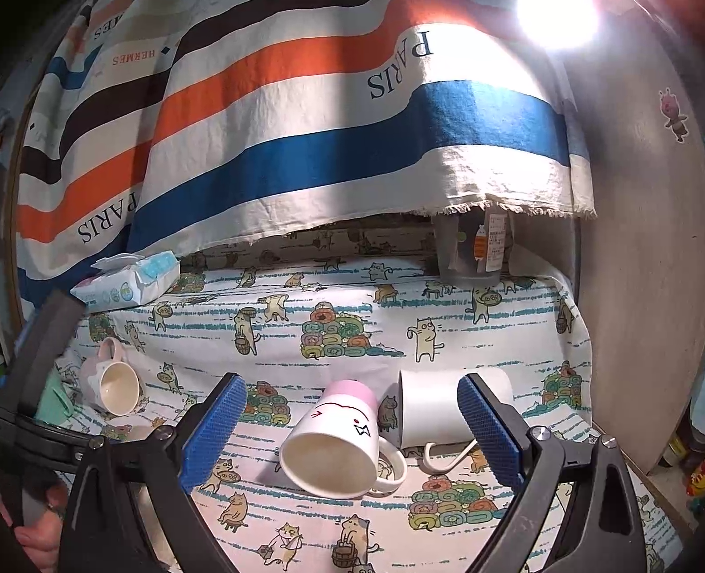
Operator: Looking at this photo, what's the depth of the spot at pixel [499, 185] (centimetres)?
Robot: That's 18.9 centimetres.
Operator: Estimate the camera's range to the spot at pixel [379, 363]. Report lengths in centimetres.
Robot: Somewhere near 29.2 centimetres.
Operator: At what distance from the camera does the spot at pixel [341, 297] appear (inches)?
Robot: That's 11.2 inches.
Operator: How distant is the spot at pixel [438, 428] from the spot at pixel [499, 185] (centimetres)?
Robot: It comes to 21.6 centimetres.
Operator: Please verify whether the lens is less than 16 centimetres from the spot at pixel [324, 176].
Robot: No.
